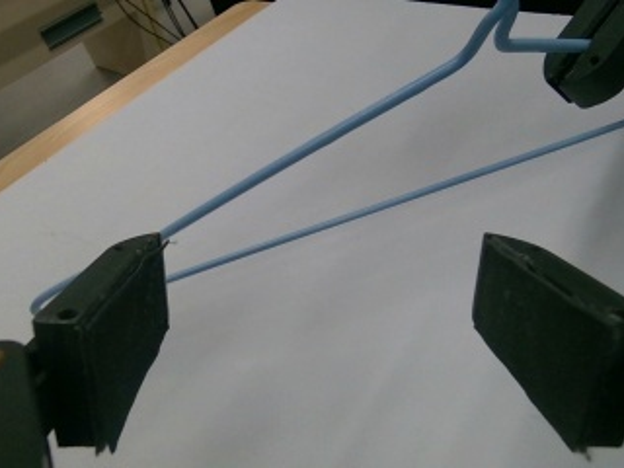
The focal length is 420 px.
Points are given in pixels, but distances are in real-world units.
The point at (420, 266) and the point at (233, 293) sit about 11 cm from each other.
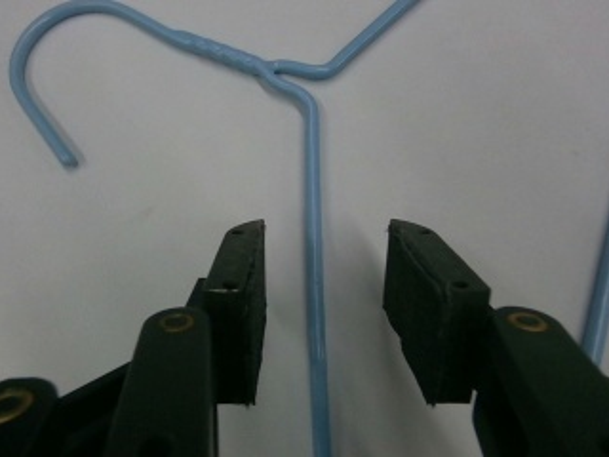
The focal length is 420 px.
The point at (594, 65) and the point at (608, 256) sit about 6 cm from each other.
